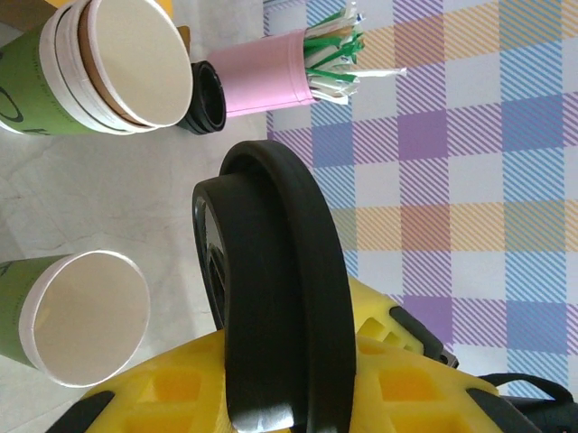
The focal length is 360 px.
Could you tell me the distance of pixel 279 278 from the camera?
75mm

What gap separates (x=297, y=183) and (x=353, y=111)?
694mm

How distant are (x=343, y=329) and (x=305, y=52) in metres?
0.485

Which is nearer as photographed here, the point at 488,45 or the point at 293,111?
the point at 488,45

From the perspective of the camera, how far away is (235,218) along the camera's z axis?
0.079 m

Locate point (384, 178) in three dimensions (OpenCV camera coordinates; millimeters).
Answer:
(199, -78, 703)

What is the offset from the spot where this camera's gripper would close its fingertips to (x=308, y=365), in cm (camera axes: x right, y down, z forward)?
(0.4, -0.7, -2.6)

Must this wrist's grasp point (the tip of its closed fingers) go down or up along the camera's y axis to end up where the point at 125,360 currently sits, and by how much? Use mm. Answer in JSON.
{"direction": "down", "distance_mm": 67}

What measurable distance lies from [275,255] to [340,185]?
67.6 cm

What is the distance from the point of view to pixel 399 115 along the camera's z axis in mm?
688

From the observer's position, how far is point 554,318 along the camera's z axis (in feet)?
1.976

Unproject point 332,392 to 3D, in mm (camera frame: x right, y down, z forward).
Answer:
(9, 33, 66)

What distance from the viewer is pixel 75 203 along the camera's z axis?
0.334 metres

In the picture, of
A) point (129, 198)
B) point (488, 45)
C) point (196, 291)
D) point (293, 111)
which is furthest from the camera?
point (293, 111)

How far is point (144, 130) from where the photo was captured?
0.247 metres

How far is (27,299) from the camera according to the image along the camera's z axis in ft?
0.668

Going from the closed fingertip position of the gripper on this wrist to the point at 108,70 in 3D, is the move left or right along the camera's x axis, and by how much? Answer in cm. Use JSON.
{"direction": "left", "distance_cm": 10.3}

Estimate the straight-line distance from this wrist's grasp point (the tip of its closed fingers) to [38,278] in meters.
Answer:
0.190

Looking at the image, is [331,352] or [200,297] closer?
[331,352]

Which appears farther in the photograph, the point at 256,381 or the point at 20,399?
the point at 20,399

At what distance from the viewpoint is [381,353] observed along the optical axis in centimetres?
7.7

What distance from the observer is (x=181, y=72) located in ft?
0.861

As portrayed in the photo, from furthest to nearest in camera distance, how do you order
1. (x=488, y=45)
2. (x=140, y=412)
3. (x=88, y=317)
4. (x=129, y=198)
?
(x=488, y=45), (x=129, y=198), (x=88, y=317), (x=140, y=412)

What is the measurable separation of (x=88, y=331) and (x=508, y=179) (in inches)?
26.30

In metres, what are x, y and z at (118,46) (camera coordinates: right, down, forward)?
(-0.100, -0.103, 0.212)

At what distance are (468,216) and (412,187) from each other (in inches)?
4.43

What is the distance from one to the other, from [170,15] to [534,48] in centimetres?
59.4
